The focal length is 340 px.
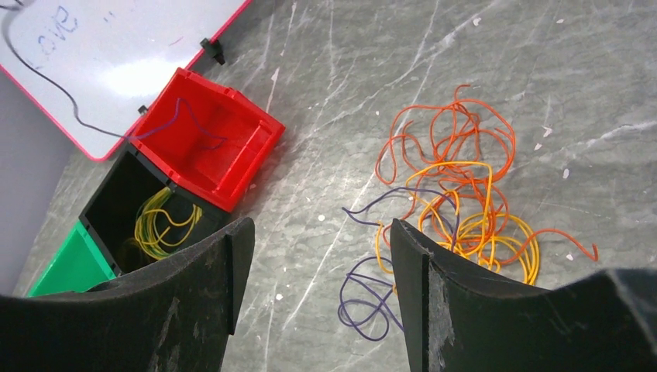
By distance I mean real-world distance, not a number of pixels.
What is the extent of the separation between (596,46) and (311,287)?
34.5 cm

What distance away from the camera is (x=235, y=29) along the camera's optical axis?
1.824 feet

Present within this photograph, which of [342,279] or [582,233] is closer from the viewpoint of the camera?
[582,233]

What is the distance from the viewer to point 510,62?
1.066 ft

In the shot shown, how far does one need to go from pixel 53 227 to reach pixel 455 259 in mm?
770

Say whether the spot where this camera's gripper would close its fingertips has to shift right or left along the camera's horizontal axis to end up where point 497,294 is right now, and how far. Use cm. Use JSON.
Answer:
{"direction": "right", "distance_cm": 3.5}

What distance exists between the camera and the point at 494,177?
287mm

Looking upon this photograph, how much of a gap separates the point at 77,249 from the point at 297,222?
31.1 cm

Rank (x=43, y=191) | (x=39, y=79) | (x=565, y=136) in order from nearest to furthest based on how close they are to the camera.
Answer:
(x=565, y=136) < (x=39, y=79) < (x=43, y=191)

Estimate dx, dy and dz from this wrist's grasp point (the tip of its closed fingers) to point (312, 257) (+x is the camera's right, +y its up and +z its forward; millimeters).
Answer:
(-17, -58, 205)

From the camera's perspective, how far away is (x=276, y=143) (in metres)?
0.430

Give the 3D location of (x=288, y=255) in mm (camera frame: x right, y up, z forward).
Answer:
(-50, -78, 369)

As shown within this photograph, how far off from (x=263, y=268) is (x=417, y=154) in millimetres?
208

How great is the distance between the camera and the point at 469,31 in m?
0.356

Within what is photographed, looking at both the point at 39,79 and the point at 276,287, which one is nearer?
the point at 276,287

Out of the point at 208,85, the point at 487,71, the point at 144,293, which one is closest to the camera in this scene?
the point at 144,293

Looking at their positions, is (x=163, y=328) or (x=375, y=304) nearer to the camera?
(x=163, y=328)

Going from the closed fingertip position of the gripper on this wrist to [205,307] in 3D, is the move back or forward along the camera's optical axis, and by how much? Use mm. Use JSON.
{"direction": "back", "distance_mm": 54}

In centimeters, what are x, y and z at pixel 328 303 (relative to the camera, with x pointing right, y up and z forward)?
(-0.6, -11.7, 32.9)

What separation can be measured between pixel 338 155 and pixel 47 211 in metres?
0.635

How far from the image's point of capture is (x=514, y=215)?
0.280m

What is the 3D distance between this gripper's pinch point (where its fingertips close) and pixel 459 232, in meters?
0.187

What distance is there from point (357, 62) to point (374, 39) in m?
0.035

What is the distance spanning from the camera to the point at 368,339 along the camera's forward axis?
300mm

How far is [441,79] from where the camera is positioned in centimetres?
35.3

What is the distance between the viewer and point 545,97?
0.983 ft

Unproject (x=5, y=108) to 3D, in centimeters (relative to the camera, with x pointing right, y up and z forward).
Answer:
(-60.7, 13.9, 61.4)
